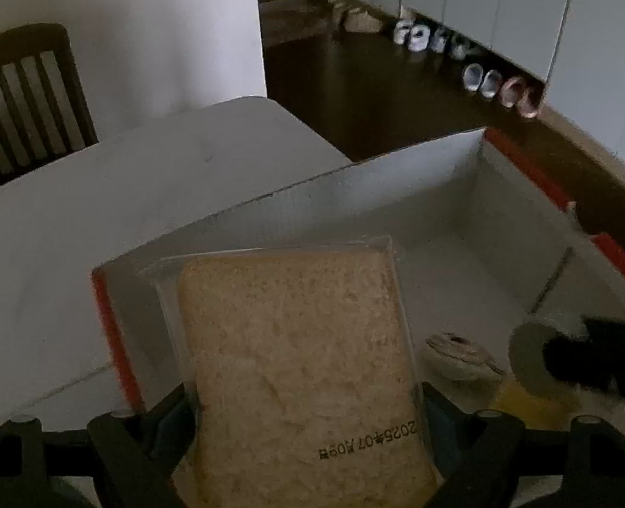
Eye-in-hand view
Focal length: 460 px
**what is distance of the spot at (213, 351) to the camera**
Approx. 13.4cm.

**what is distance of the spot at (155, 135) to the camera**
Approx. 47.8cm.

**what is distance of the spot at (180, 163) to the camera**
Approx. 44.5cm.

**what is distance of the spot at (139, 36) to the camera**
Approx. 100.8cm.

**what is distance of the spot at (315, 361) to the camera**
Approx. 13.6cm.

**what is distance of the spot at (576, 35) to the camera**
Approx. 142.5cm.

